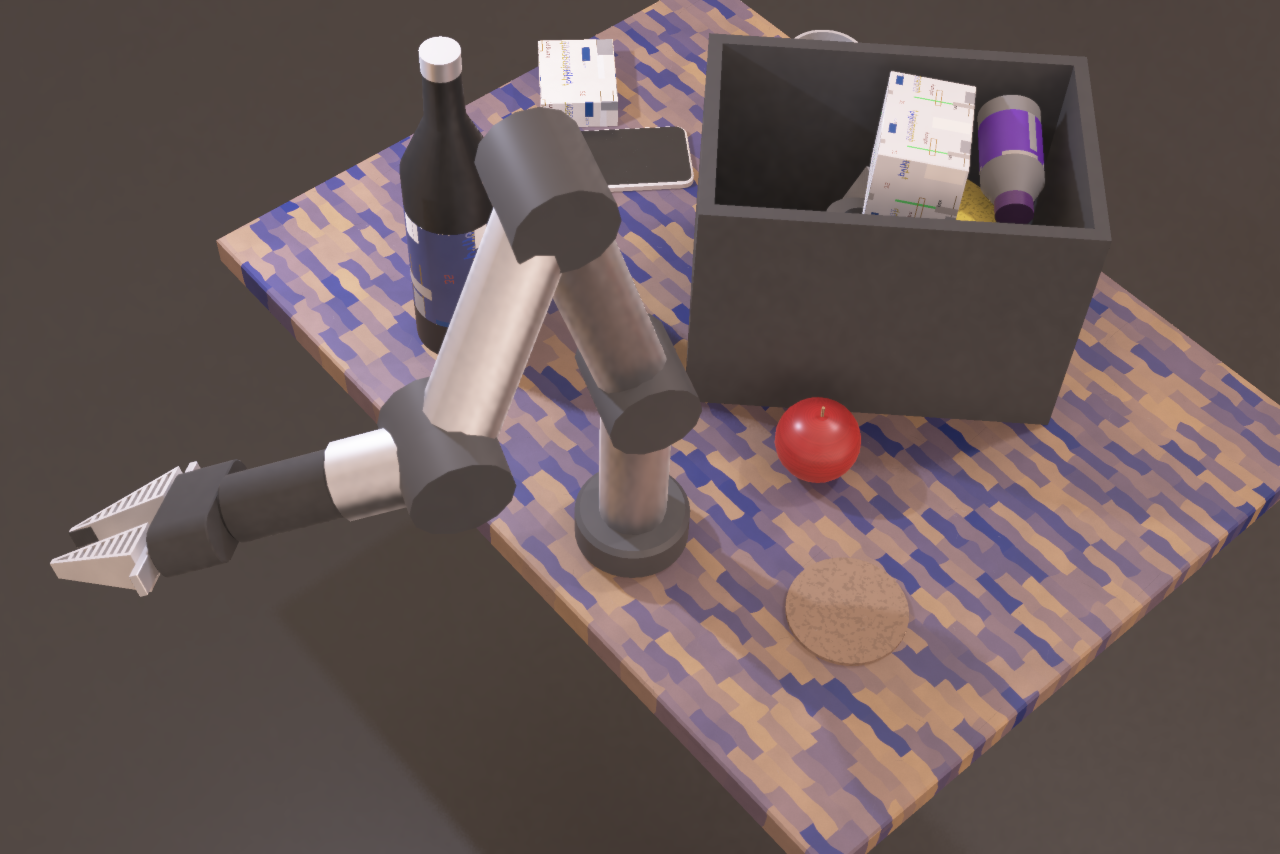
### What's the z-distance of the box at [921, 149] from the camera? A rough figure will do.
1.3 m.

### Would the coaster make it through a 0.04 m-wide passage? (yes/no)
No.

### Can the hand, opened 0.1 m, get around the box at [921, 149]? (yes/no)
Yes.

